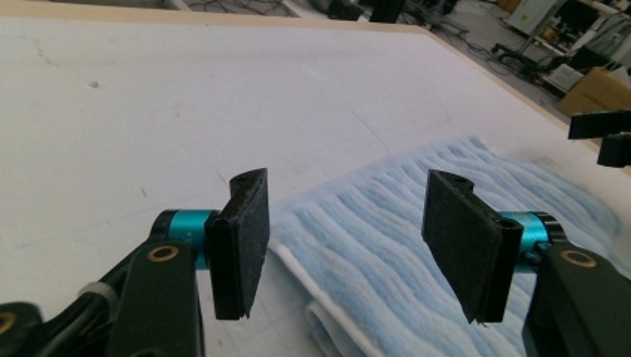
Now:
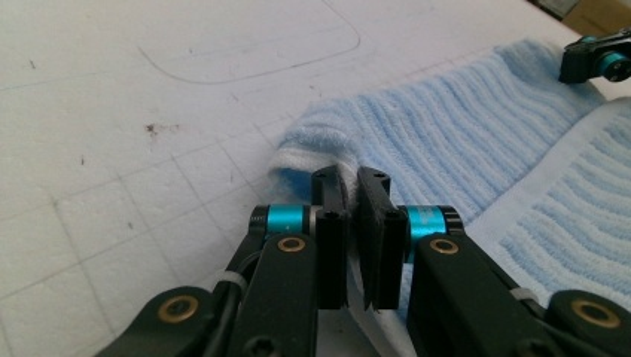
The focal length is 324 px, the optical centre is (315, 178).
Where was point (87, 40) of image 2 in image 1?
[179, 167]
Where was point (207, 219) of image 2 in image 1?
[276, 337]
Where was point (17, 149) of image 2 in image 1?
hidden
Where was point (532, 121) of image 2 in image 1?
hidden
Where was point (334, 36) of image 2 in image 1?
[367, 153]
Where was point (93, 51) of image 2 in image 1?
[184, 177]
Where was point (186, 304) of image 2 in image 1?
on the gripper
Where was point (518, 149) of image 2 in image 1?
hidden
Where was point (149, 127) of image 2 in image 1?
hidden
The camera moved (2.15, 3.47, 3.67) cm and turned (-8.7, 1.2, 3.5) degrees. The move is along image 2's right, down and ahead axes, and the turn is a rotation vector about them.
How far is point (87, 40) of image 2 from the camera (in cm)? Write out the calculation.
In image 1: (179, 167)
Lens distortion: small
Corrected for the turn = (179, 167) rotated by (8.7, -1.2, -3.5) degrees = (167, 126)
Shift in y = 126 - 40 = 86 px
Pixels from centre = 126 - 178 = -52 px
Depth = (focal length * move down - pixels from centre * move ahead) / shift = (324 * 3.47 - (-52) * 3.67) / 86 = (1124.28 - (-190.84)) / 86 = 1315.12 / 86 = 15.3 cm
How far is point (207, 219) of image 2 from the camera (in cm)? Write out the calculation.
In image 1: (276, 337)
Lens distortion: small
Corrected for the turn = (276, 337) rotated by (8.7, -1.2, -3.5) degrees = (279, 282)
Shift in x = 279 - 207 = 72 px
Pixels from centre = 279 - 315 = -36 px
Depth = (focal length * move right - pixels from centre * move ahead) / shift = (324 * 2.15 - (-36) * 3.67) / 72 = (696.6 - (-132.12)) / 72 = 828.72 / 72 = 11.5 cm
